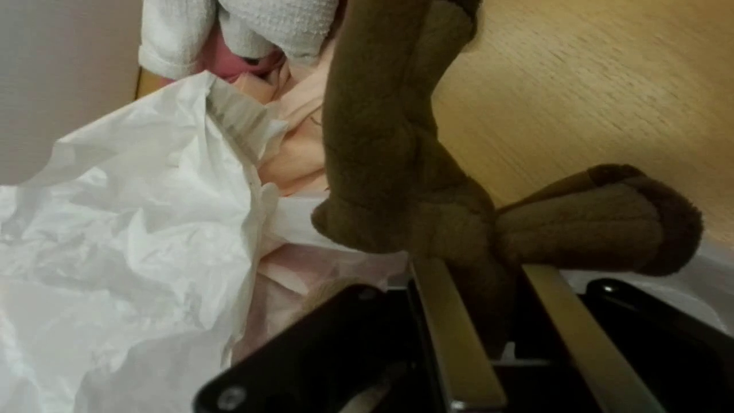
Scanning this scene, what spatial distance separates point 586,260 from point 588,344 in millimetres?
33

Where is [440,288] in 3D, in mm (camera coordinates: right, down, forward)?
(19, 21, 112)

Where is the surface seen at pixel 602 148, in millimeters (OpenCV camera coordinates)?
(142, -36, 255)

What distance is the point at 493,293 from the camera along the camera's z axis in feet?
0.401

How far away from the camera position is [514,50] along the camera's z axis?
29.1 cm

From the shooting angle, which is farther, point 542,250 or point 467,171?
point 467,171

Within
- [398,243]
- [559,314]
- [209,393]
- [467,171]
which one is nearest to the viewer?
[209,393]

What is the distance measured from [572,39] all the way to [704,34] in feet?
0.233

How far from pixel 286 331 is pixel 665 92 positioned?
0.874ft

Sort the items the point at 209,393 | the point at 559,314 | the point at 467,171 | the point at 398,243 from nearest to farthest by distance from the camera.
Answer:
the point at 209,393 < the point at 559,314 < the point at 398,243 < the point at 467,171

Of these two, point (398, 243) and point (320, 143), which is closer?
point (398, 243)

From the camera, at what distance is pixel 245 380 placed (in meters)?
0.083

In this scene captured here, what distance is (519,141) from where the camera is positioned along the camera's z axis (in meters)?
0.274

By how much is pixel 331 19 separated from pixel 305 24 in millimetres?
22

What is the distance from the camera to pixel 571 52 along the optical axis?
0.906 ft

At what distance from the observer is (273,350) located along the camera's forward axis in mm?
92

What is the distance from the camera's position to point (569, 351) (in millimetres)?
88

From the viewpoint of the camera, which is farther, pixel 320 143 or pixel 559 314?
pixel 320 143

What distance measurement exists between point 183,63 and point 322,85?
102mm

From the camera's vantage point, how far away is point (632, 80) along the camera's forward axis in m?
0.259

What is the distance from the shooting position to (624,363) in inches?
3.24

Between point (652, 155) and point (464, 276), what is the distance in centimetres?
19.1

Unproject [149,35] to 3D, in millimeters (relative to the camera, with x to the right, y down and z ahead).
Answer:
(-148, -117, 285)
